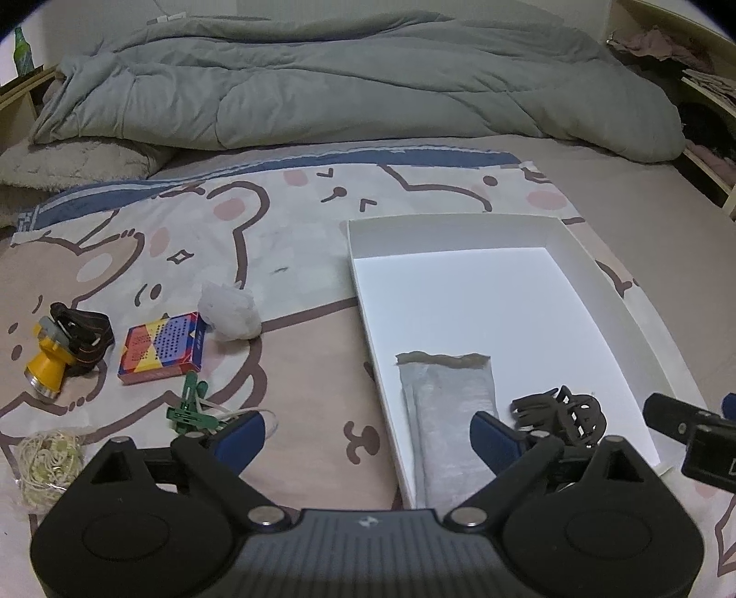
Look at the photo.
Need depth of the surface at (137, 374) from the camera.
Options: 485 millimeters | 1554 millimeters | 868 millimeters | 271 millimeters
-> 271 millimeters
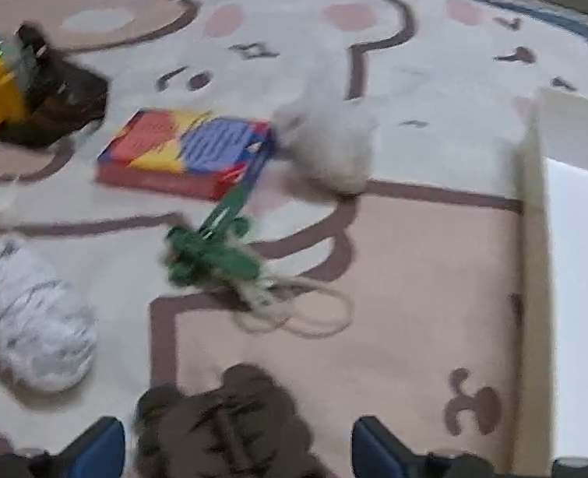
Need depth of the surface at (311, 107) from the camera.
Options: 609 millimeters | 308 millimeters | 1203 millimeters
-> 308 millimeters
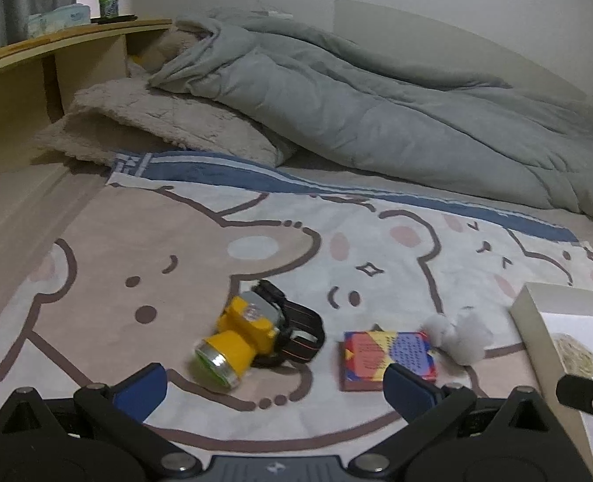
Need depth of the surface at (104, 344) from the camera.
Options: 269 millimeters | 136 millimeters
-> 269 millimeters
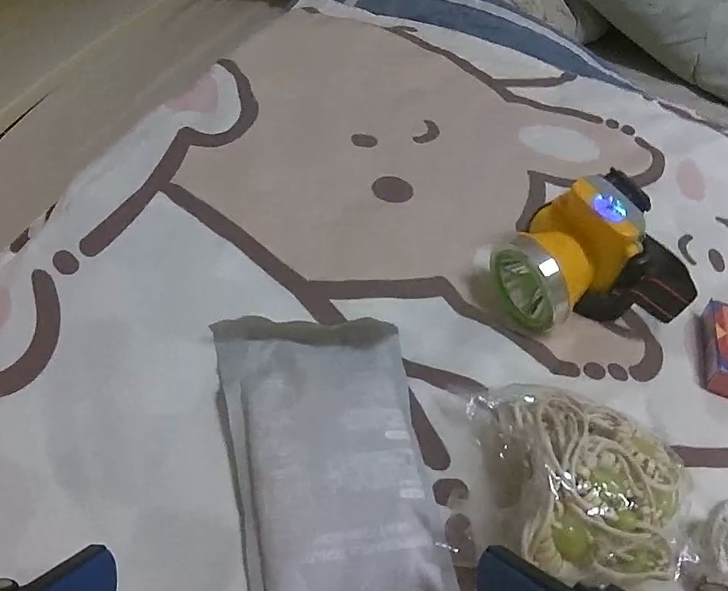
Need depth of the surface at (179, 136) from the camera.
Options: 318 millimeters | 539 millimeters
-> 318 millimeters
